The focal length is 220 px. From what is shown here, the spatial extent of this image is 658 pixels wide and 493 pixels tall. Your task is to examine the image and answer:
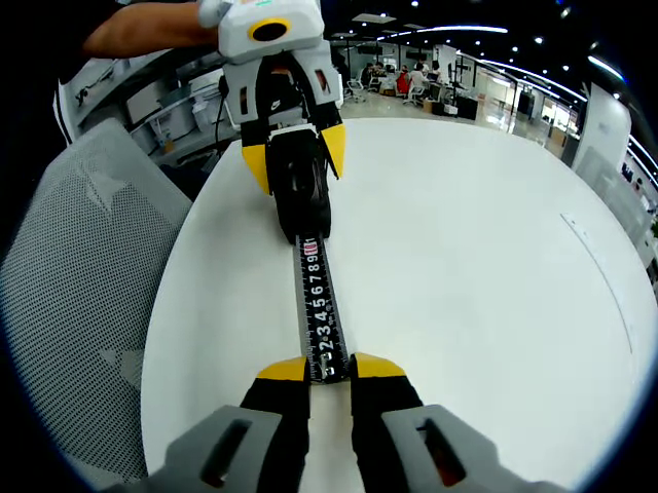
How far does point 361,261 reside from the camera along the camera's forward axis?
17.5 cm

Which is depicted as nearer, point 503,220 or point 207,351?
point 207,351

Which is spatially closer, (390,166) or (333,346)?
(333,346)

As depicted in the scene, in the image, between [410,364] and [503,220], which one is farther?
[503,220]

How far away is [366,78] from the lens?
13.017 feet

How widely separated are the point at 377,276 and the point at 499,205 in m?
0.206

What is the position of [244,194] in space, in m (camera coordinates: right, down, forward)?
(-0.115, -0.080, 0.264)

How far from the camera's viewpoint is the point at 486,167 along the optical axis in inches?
11.33

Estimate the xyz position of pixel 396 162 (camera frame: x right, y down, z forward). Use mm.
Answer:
(96, -136, 290)

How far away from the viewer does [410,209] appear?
21.6 cm

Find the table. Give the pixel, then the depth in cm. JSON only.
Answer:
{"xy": [442, 226], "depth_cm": 19.6}

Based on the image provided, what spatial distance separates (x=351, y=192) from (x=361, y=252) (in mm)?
92

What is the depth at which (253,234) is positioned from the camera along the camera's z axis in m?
0.208

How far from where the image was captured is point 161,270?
8.30 inches

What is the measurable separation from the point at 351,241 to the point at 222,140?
39.67 inches

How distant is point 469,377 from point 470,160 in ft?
1.165

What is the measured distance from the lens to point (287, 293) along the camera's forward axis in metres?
0.161

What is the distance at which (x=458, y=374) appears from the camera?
0.107 meters
